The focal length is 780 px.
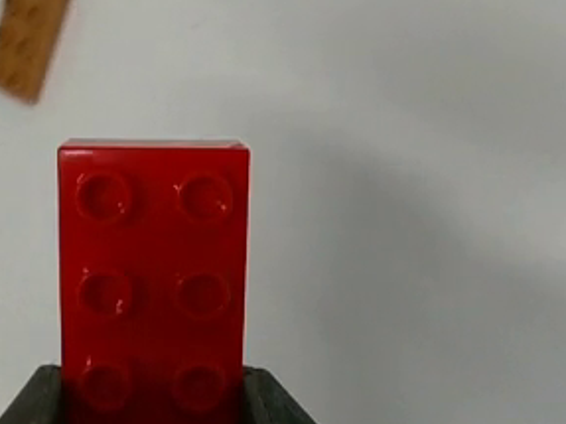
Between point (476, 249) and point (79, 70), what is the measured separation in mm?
191

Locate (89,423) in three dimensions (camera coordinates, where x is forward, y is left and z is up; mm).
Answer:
(126, 33, -36)

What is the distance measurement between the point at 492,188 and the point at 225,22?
0.125m

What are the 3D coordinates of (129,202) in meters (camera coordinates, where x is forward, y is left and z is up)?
(0.119, 0.024, 0.001)

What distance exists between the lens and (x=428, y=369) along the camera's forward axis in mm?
288

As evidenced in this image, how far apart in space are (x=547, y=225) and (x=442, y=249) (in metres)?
0.035

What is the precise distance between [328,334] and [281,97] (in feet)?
0.310

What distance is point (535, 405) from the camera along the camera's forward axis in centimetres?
27.4

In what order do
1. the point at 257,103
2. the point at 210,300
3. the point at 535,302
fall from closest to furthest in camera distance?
the point at 210,300 < the point at 535,302 < the point at 257,103

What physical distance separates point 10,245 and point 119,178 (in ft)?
0.901

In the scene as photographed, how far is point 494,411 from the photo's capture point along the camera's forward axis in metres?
0.279

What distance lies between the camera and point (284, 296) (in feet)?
1.018

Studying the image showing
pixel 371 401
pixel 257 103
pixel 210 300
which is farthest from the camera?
pixel 257 103

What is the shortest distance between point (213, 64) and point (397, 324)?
128mm

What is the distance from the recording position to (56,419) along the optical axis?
11.5 cm

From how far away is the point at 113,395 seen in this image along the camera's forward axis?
12.6 centimetres

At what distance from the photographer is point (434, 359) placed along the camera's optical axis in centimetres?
28.7

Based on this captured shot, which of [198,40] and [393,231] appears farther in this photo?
[198,40]

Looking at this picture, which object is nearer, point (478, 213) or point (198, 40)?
point (478, 213)

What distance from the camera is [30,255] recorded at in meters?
0.363

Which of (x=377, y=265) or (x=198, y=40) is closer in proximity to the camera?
(x=377, y=265)

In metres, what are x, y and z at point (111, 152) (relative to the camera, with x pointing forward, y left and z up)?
(0.118, 0.027, 0.009)

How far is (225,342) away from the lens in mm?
128
